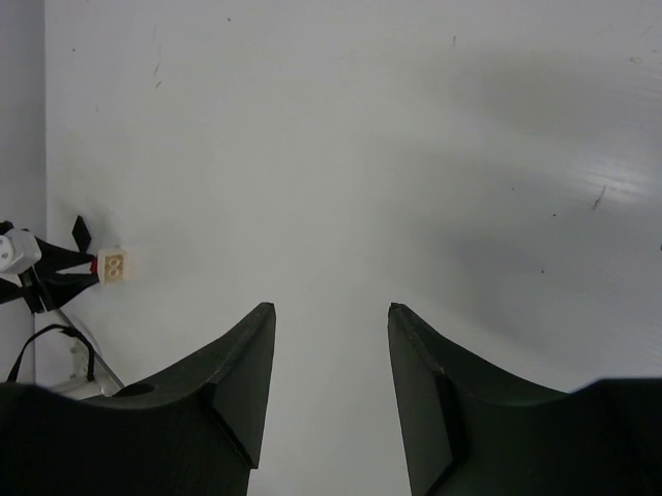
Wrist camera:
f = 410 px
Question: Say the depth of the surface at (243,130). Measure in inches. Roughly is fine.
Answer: 15 in

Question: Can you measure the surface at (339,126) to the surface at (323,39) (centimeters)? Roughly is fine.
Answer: 7 cm

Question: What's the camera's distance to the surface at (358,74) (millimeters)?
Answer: 307 mm

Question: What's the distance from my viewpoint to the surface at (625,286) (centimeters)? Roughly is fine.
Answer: 22 cm

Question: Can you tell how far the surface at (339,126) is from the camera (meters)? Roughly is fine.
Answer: 0.32 m

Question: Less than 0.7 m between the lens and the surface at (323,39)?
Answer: yes

